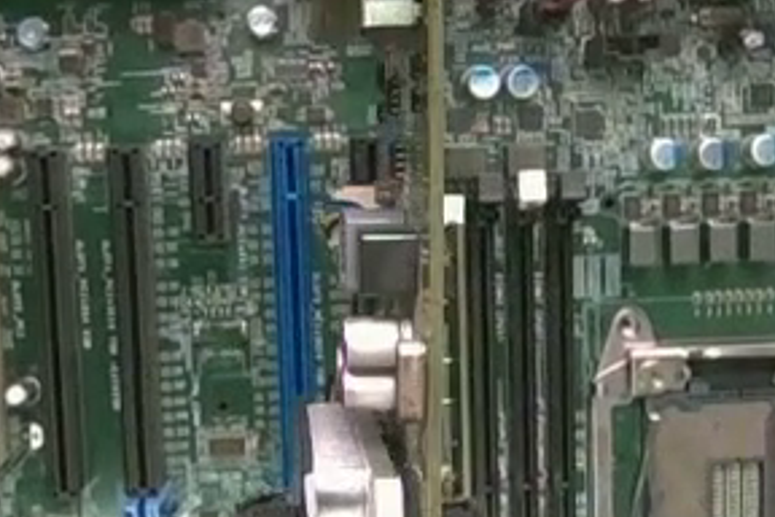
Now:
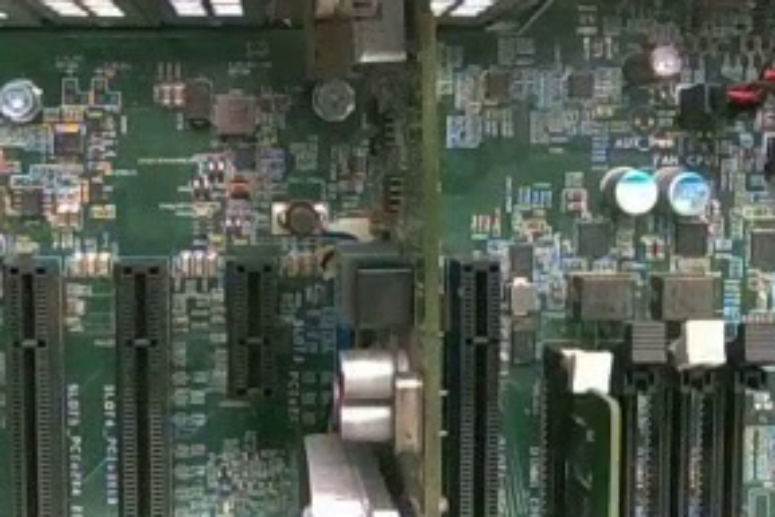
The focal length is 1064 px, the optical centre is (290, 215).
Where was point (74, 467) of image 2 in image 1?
[83, 301]
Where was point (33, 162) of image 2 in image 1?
[44, 78]
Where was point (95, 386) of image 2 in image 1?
[96, 241]
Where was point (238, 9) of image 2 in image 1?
out of view
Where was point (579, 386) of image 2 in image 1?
[446, 223]
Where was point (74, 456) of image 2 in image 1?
[82, 293]
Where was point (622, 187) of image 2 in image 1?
[474, 79]
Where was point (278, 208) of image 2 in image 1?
[225, 105]
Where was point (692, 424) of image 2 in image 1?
[535, 254]
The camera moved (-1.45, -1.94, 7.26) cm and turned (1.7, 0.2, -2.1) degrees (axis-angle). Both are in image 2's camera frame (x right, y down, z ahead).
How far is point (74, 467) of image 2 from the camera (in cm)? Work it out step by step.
Same point in image 1: (83, 301)
Lens distortion: small
Without the rotation = (83, 301) rotated by (-1.7, -0.2, 2.1) degrees = (75, 325)
Parallax in y = 325 - 467 = -142 px
Pixels from centre = 325 - 215 = 110 px
Depth = (focal length * move down - pixels from centre * move ahead) / parallax = (1064 * (-1.94) - 110 * 7.26) / (-142) = (-2064.16 - 798.6) / (-142) = -2862.76 / (-142) = 20.2 cm
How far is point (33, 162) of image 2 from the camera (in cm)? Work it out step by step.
Same point in image 1: (44, 78)
Lens distortion: small
Without the rotation = (44, 78) rotated by (-1.7, -0.2, 2.1) degrees = (46, 101)
Parallax in y = 101 - 162 = -61 px
Pixels from centre = 101 - 215 = -114 px
Depth = (focal length * move down - pixels from centre * move ahead) / parallax = (1064 * (-1.94) - (-114) * 7.26) / (-61) = (-2064.16 - (-827.64)) / (-61) = -1236.52 / (-61) = 20.3 cm
